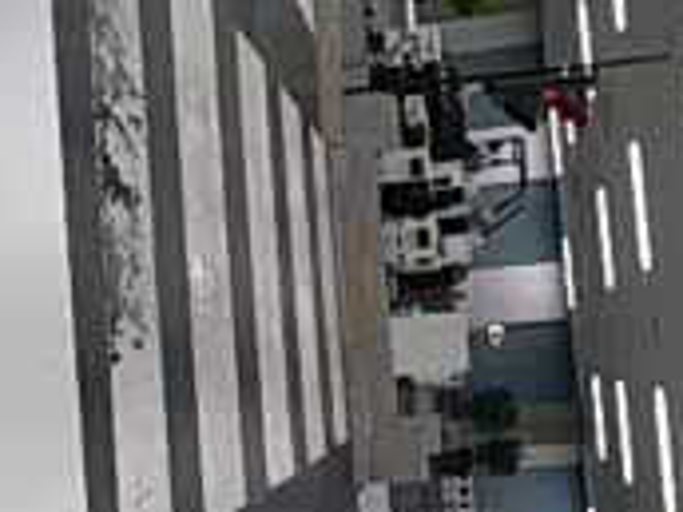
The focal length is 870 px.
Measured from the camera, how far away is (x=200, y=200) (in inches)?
133.90

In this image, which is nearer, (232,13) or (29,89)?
(29,89)

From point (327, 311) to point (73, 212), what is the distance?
380.4cm

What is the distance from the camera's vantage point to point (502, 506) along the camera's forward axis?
12.88 meters

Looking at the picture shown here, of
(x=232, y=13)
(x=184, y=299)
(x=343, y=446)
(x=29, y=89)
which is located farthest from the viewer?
(x=343, y=446)

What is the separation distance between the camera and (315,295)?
18.330 ft

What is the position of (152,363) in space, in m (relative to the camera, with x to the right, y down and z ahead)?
(-0.605, 0.344, 2.706)

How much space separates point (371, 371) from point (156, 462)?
14.828ft

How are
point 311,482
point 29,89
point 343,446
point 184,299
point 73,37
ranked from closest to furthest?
point 29,89 < point 73,37 < point 184,299 < point 311,482 < point 343,446

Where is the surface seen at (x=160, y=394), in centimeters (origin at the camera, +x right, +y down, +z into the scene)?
(-59.1, 45.4, 275.4)

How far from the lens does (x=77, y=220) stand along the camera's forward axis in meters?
2.30

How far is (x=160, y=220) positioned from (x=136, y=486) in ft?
3.03

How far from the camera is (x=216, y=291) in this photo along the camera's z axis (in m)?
3.48

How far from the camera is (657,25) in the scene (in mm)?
7347

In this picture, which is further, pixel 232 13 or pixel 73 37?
pixel 232 13

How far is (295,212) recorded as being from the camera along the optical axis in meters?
5.27

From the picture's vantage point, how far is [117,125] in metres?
2.65

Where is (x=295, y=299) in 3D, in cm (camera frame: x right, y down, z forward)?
(-27.4, 25.9, 500.4)

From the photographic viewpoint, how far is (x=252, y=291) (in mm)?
4058

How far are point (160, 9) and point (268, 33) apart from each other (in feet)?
6.14

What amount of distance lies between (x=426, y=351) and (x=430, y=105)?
2.83m

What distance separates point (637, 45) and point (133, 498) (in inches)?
273.29

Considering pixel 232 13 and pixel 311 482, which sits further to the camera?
pixel 311 482
